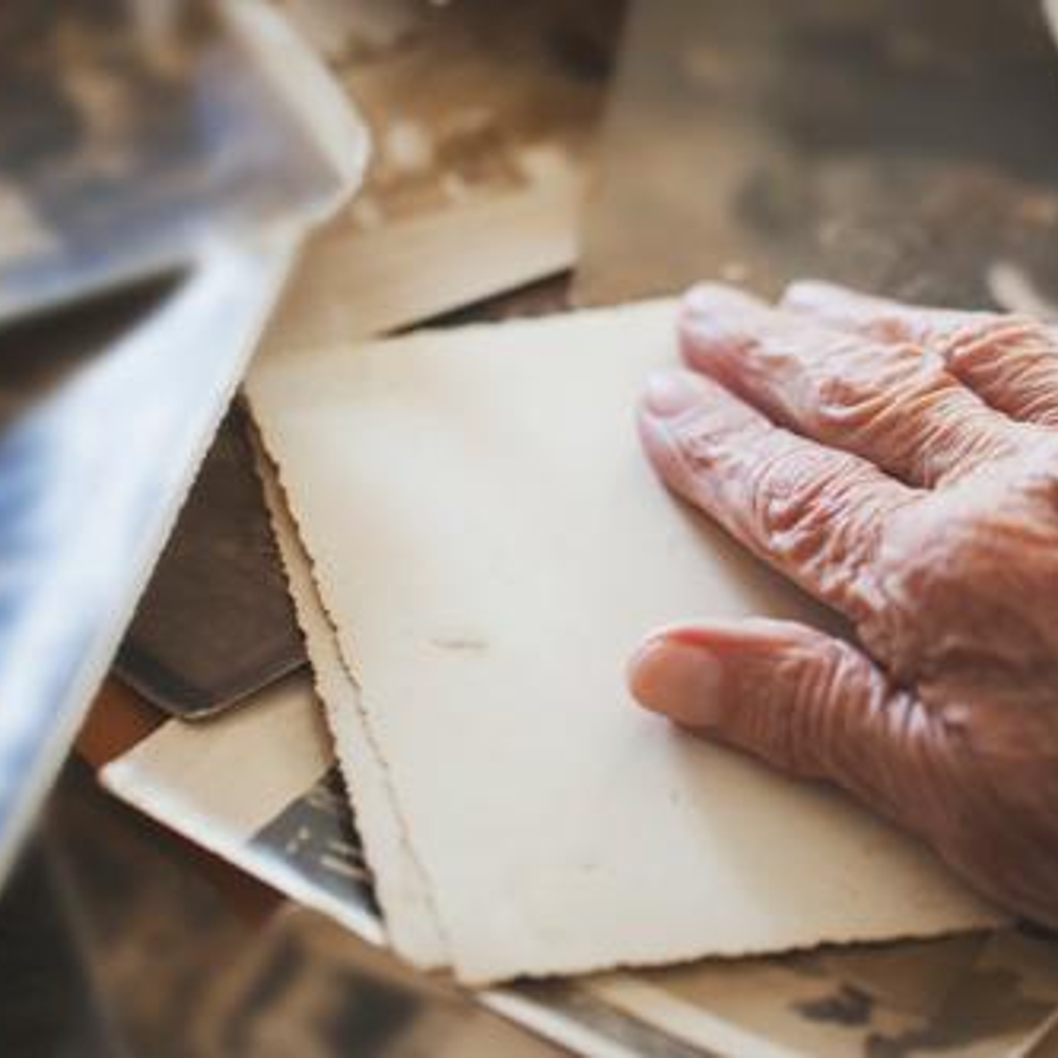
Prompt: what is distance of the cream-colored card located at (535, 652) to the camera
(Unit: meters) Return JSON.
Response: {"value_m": 0.424}

